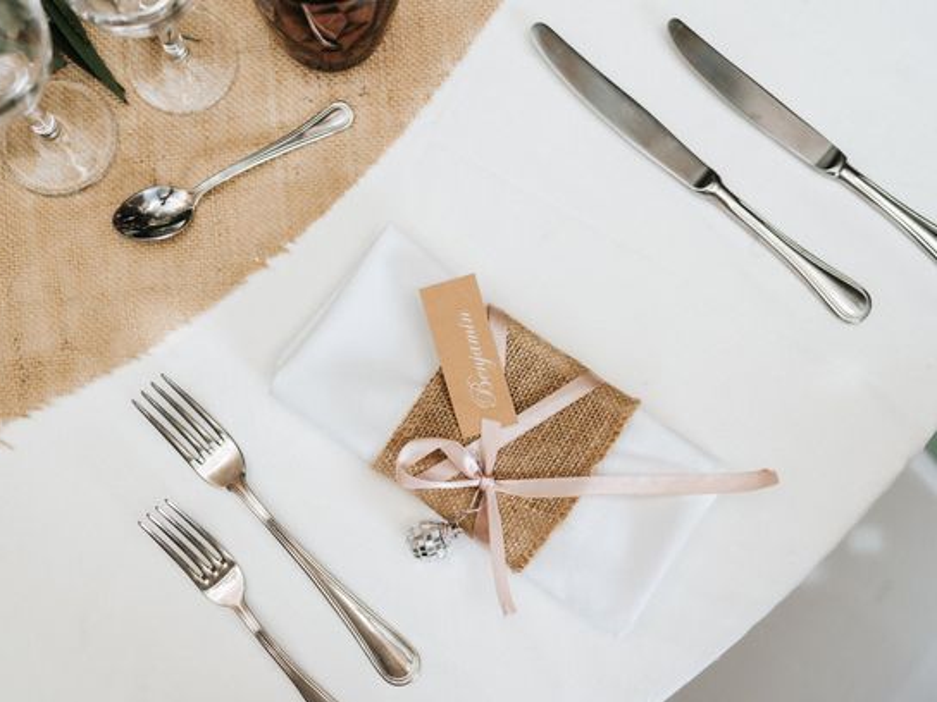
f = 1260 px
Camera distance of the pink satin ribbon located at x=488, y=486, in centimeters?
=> 63.4 centimeters
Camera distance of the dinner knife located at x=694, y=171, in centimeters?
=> 65.8 centimeters
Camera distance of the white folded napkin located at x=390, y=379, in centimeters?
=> 65.9 centimeters
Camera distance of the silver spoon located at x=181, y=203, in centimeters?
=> 68.1 centimeters
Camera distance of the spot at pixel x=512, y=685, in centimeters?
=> 65.1 centimeters
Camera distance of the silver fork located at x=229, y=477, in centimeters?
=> 66.6 centimeters
